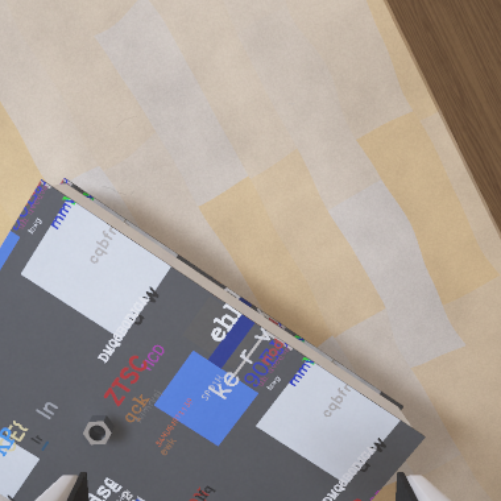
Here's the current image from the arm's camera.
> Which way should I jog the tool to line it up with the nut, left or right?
left
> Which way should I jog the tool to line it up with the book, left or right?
left
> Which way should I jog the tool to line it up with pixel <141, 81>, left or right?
left
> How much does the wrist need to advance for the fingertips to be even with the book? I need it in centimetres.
about 6.7cm
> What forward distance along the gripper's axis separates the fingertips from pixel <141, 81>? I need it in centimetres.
about 9.5cm
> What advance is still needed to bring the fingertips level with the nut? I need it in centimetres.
about 6.3cm
